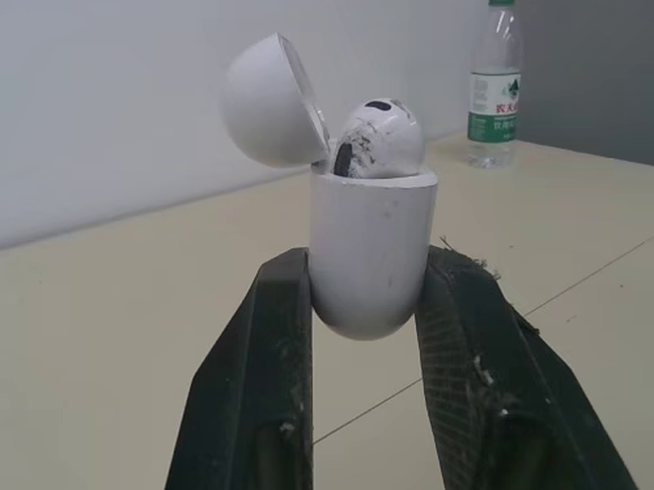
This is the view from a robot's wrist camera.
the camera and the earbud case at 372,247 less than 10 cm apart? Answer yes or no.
Yes
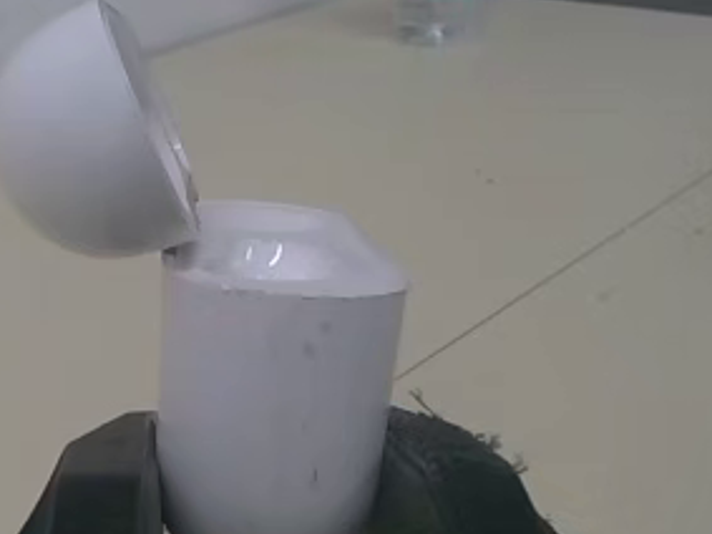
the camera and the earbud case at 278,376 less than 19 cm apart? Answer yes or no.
Yes
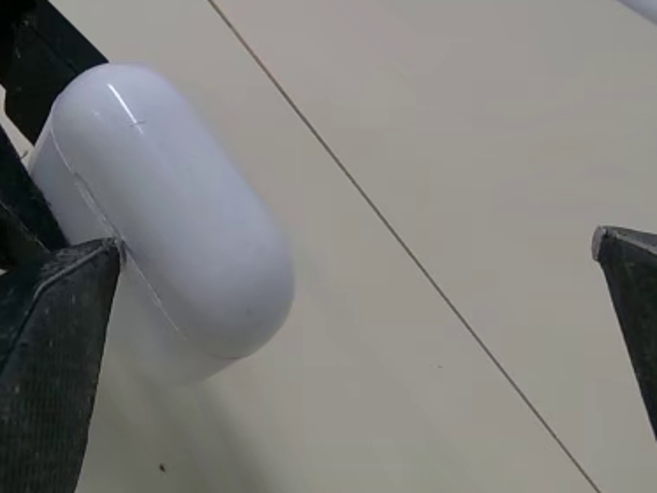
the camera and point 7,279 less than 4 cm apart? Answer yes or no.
No
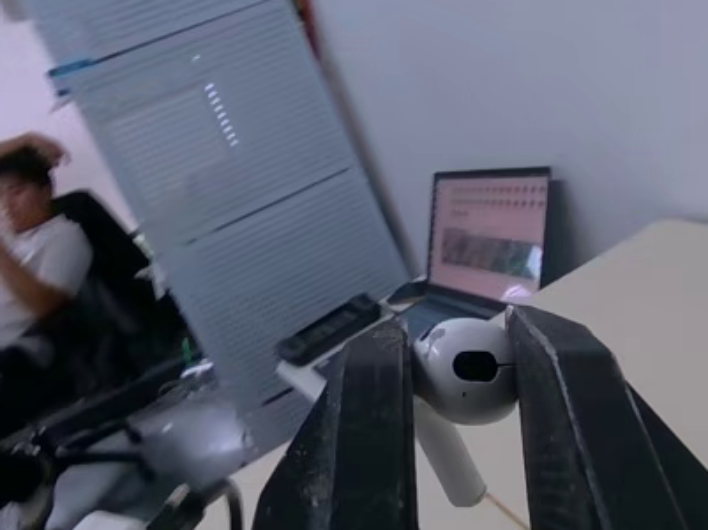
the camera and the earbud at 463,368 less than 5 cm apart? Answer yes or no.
No
